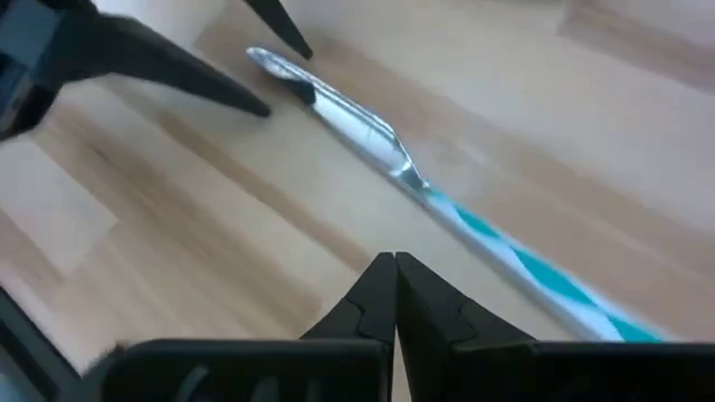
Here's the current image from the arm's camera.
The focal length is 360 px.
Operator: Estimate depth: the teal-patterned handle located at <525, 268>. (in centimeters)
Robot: It's about 13.3 cm away.
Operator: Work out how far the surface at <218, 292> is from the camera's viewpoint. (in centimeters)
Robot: 14.8 cm from the camera.
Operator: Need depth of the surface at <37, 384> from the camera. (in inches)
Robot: Around 5.8 in.
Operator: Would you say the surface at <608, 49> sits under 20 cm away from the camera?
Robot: Yes.
